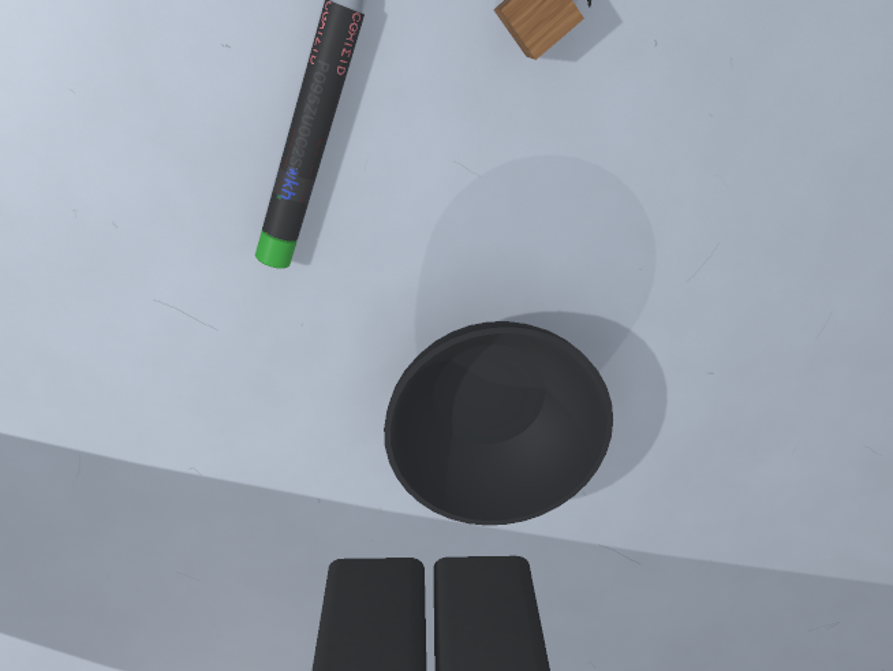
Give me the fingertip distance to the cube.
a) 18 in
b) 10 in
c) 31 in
b
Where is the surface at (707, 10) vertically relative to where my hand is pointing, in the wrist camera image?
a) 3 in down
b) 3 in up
b
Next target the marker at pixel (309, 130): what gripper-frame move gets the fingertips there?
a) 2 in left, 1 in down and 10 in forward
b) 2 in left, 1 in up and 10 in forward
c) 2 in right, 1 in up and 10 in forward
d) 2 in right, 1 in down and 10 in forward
b
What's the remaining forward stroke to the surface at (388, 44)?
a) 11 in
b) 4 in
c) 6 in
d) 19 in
a
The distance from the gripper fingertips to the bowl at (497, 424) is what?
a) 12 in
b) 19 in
a
